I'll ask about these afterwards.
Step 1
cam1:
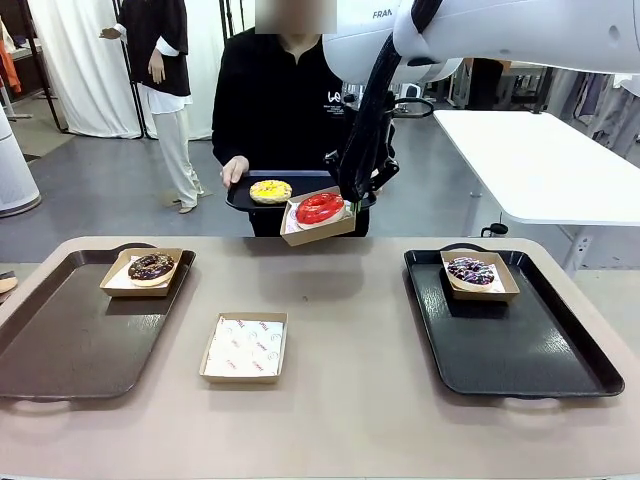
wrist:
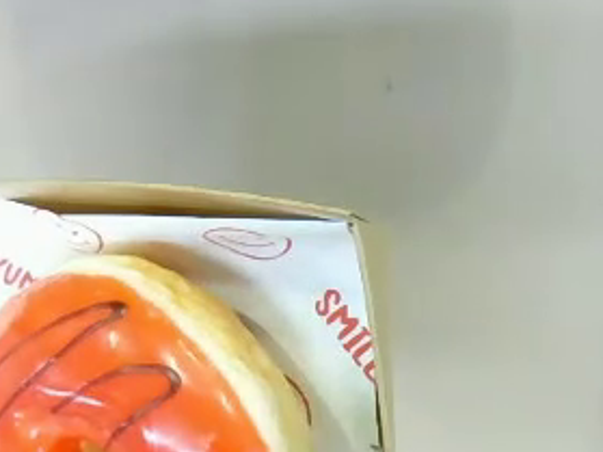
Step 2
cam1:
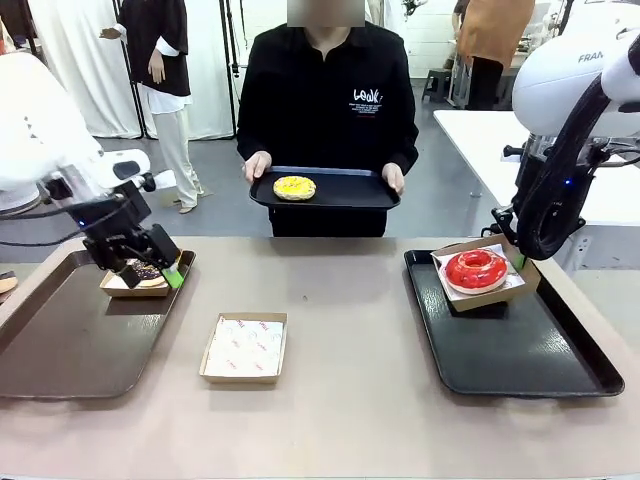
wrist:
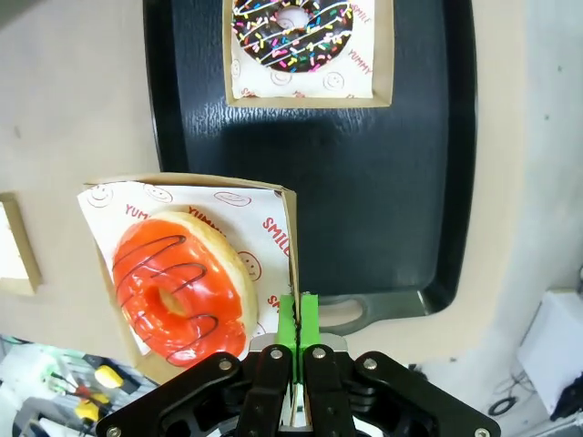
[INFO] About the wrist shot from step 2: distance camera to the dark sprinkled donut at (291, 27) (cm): 21.5
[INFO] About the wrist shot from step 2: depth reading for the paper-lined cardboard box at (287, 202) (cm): 14.1
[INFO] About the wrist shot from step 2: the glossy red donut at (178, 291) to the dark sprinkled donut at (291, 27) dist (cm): 19.9
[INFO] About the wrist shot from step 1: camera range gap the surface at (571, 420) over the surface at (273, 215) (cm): 22.3
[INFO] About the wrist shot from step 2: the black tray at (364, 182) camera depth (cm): 30.6
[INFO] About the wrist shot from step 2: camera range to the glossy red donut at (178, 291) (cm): 14.4
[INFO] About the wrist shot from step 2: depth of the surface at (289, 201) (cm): 14.3
